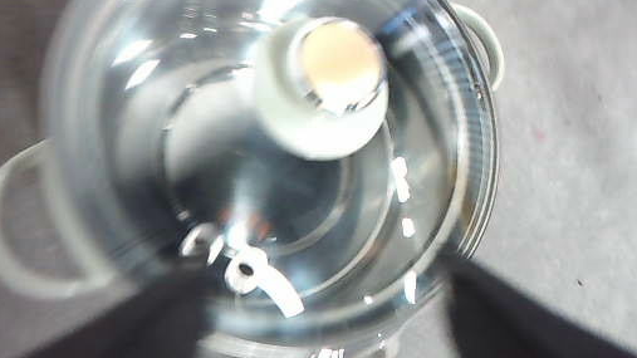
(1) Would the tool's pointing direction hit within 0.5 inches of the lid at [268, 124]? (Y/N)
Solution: N.
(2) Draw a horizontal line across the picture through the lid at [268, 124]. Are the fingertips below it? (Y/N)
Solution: Y.
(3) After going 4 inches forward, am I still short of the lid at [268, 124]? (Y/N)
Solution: Y.
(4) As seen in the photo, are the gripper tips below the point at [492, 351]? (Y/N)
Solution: N.
